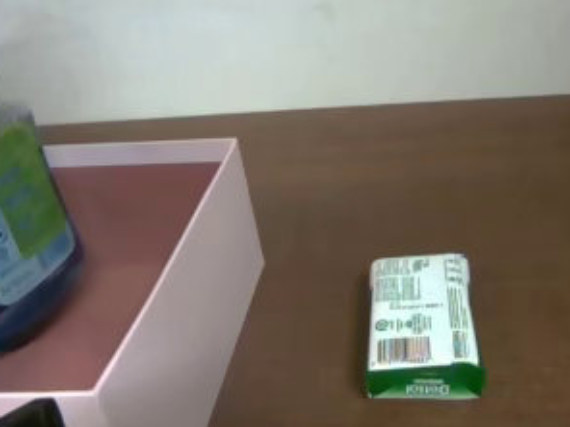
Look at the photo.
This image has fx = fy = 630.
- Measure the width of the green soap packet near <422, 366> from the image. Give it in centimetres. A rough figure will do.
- ~5 centimetres.
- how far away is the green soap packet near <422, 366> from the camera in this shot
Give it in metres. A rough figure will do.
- ~0.29 metres.
